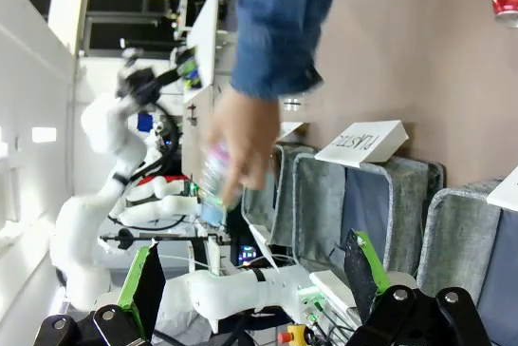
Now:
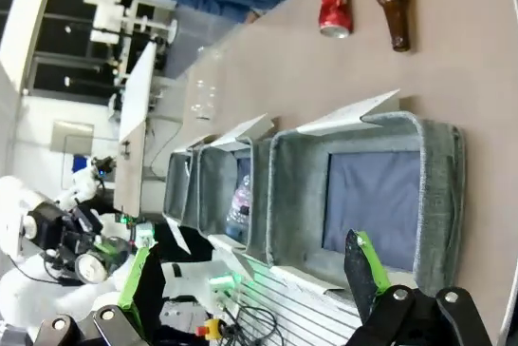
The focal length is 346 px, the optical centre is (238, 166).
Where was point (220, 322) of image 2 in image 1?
[307, 330]
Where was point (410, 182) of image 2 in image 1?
out of view
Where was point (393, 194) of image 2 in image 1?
out of view
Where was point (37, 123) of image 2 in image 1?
[96, 82]
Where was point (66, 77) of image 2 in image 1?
[121, 39]
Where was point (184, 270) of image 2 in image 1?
[268, 276]
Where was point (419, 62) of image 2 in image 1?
out of view
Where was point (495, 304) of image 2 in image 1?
out of view
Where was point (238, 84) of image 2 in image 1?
[341, 62]
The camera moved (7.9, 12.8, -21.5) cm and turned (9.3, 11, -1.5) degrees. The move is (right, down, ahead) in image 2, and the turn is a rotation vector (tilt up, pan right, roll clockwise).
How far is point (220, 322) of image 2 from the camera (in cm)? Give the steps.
Same point in image 1: (307, 330)
Lens distortion: too large to triangulate
Depth by eye ≈ 113.6 cm
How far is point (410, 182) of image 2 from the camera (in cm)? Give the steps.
Same point in image 1: out of view, so can't triangulate
Depth by eye ≈ 41.6 cm
